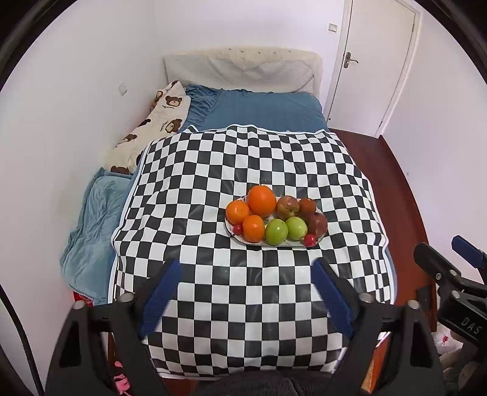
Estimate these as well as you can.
distance the black-and-white checkered cloth located at (246,307) to the plate located at (293,244): 19.6 cm
the green apple located at (276,230) width across: 5.4 cm
the green apple located at (276,230) → the large orange located at (261,198) length: 9.3 cm
